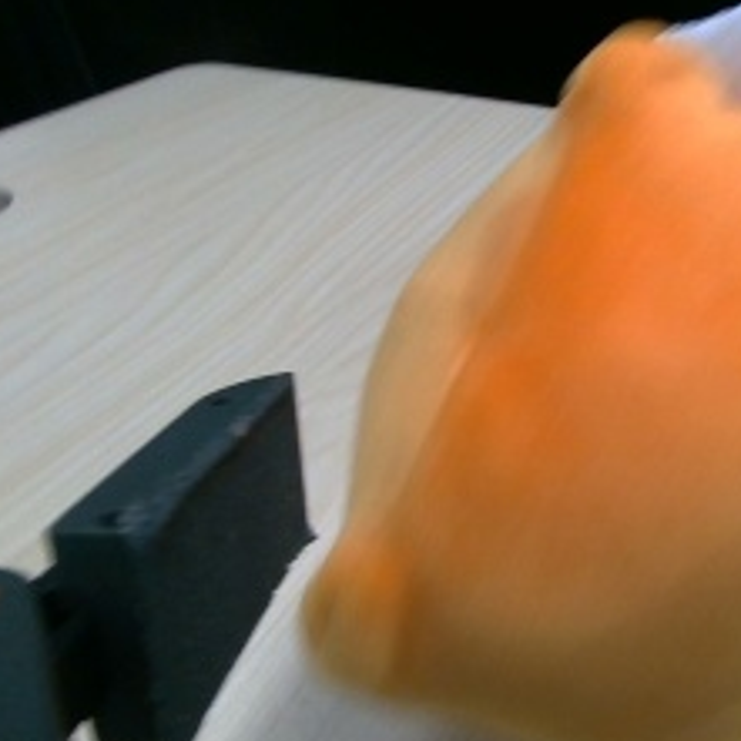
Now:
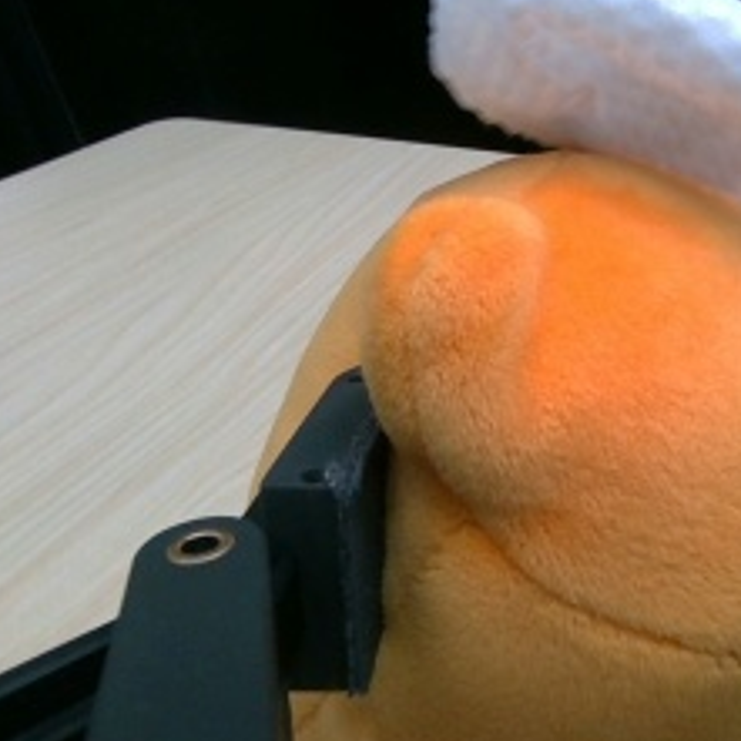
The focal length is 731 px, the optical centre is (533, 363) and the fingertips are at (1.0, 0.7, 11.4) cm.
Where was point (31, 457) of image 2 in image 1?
[88, 389]
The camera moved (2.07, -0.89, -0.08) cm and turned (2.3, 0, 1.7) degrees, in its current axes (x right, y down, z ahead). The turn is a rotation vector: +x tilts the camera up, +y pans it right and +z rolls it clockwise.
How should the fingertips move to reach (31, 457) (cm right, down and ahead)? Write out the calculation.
In image 1: (88, 389)
Lens distortion: small
Without the rotation = (88, 389) rotated by (-2.3, 0, -1.7) degrees = (88, 432)
Shift in x = 88 − 31 = 57 px
Pixels from centre = 88 − 533 = -445 px
Depth = (focal length × move right − pixels from centre × move ahead) / shift = (731 × 2.07 − (-445) × (-0.08)) / 57 = (1513.17 − 35.6) / 57 = 1477.57 / 57 = 25.9 cm
Right of the camera ≈ -18.0 cm
Down from the camera ≈ 3.4 cm
From the fingertips = (right, down, depth) − fingertips = (-18.0, 3.4, 25.9) − (1.0, 0.7, 11.4) = (-19.0, 2.7, 14.5) cm
Would closing now pinch that exact spot? no
